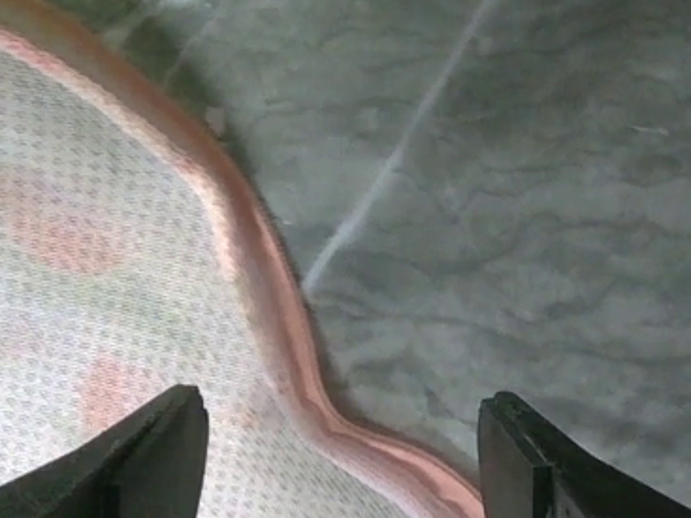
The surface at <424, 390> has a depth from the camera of 175mm.
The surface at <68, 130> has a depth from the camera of 166mm.
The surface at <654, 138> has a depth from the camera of 162mm.
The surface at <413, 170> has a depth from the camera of 165mm.
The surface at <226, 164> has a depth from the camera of 166mm.
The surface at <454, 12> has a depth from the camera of 159mm.
